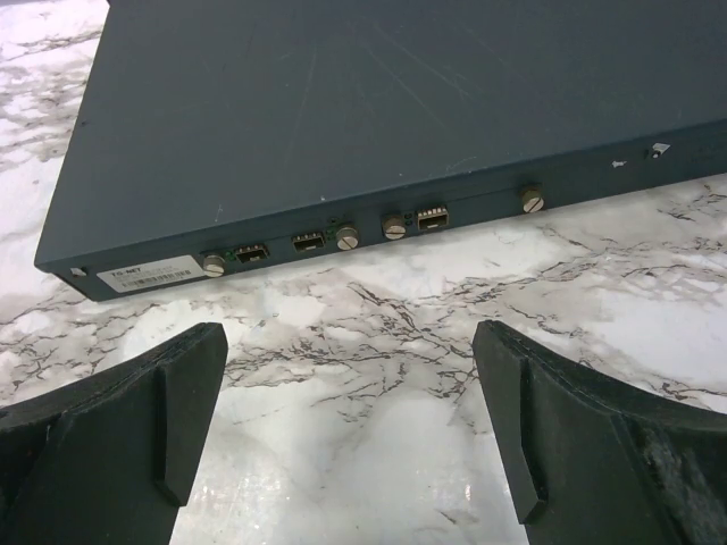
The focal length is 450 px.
I need to know which of point (322, 505) and the dark box at (341, 136) is farther from the camera.
Answer:
the dark box at (341, 136)
So how far away from us is point (563, 50) in this picture? Round it. Spell it out.
Answer:
twenty-three centimetres
Tell me the distance between point (312, 491) and the dark box at (341, 136). Round it. Spell it out.
Answer:
sixteen centimetres
camera to point (32, 497) distance pls
Round it. Spell it out.
Answer:
six centimetres
What's the length of the vector from point (32, 497) to point (403, 469)? Round it. Spell it out.
Answer:
fourteen centimetres
